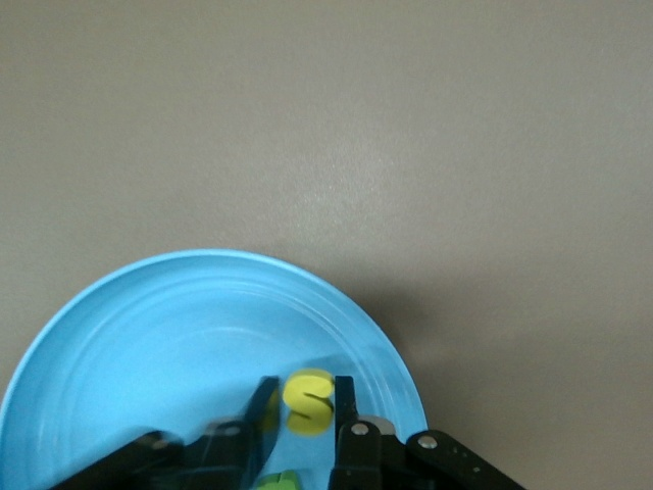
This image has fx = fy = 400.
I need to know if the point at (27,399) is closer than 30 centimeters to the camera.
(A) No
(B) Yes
B
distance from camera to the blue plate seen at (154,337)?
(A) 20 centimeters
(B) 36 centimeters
A
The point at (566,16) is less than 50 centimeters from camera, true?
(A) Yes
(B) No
A
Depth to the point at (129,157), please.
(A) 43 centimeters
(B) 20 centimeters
B
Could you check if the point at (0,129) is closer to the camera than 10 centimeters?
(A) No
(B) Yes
A
